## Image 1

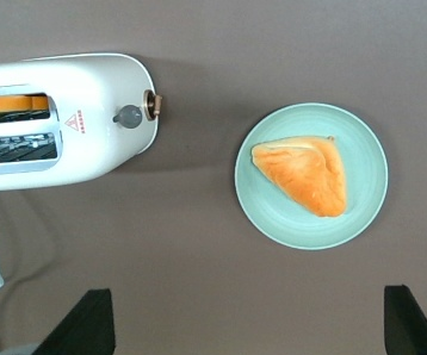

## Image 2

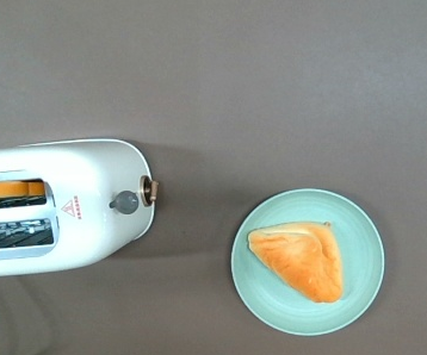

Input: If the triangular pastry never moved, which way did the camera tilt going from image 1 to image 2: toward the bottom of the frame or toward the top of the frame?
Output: Toward the top of the frame.
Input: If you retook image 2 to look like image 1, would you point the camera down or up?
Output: Down.
